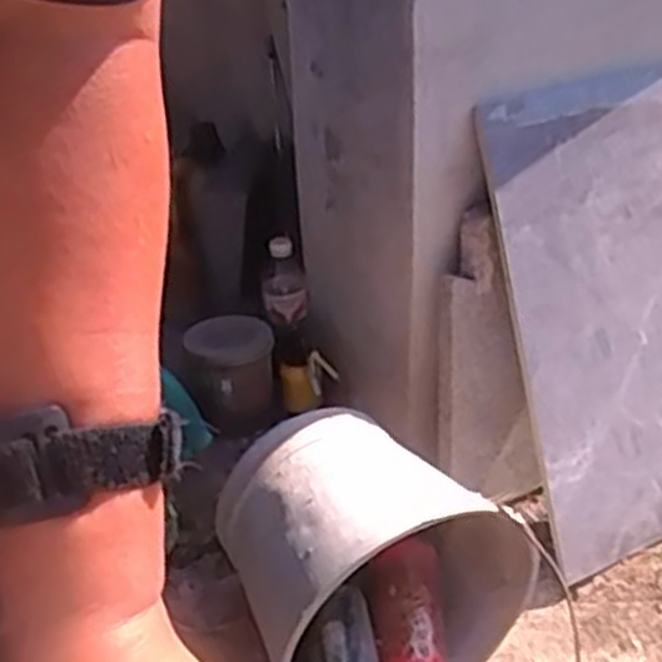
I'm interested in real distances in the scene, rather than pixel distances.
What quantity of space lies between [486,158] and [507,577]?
0.47 metres

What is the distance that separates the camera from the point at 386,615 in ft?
3.42

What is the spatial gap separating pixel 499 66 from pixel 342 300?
0.39 meters

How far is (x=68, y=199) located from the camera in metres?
0.31

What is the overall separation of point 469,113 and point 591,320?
0.29 metres

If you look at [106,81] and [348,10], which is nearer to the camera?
[106,81]

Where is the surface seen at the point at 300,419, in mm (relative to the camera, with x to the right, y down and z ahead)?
(-34, 101, 1087)

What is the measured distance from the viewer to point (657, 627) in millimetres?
1127

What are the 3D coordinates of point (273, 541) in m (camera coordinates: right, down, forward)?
(-0.058, 0.212, 0.961)

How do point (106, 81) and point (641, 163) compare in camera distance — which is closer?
point (106, 81)

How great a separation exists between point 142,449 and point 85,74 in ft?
0.41

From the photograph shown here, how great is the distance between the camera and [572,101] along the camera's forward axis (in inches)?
45.50

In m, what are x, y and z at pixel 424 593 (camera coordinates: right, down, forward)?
(0.102, 0.288, 1.047)

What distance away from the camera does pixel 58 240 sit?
1.028 ft

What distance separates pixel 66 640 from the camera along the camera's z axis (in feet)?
1.01

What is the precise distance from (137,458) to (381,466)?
0.72 m

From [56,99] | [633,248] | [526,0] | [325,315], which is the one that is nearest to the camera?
[56,99]

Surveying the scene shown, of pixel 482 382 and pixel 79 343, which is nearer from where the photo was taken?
pixel 79 343

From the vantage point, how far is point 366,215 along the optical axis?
120.3 cm

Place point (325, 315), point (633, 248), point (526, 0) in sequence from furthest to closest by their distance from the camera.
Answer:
point (325, 315) → point (633, 248) → point (526, 0)

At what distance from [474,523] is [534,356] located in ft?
0.68

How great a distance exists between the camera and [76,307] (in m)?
0.32

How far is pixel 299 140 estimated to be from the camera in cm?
129.3
